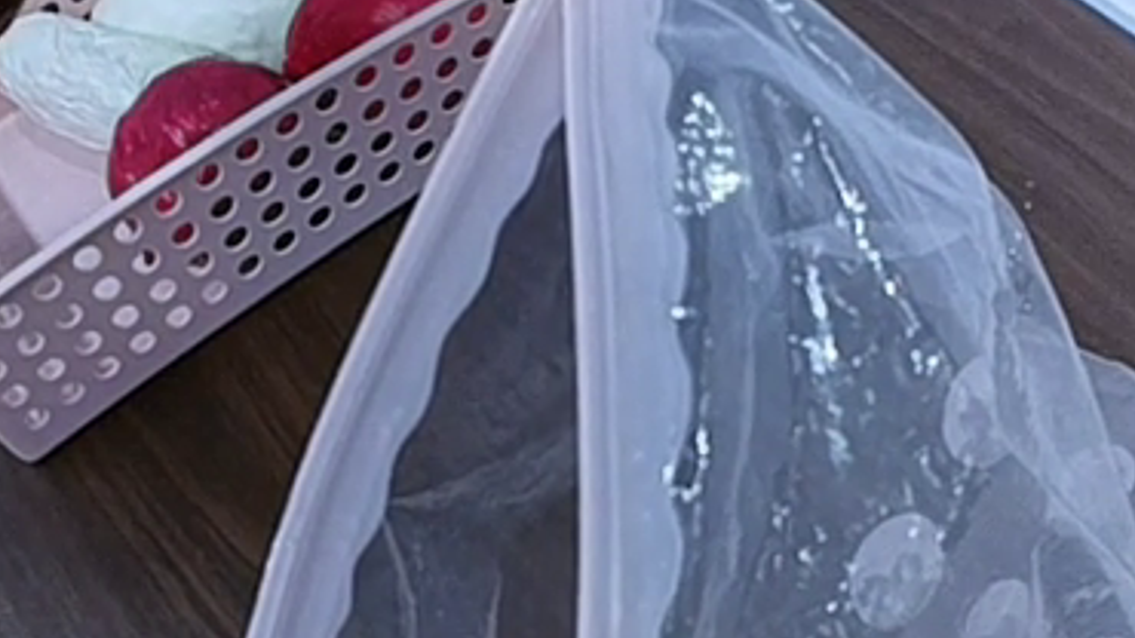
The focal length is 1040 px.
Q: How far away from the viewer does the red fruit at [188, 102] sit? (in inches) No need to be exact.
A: about 13 inches
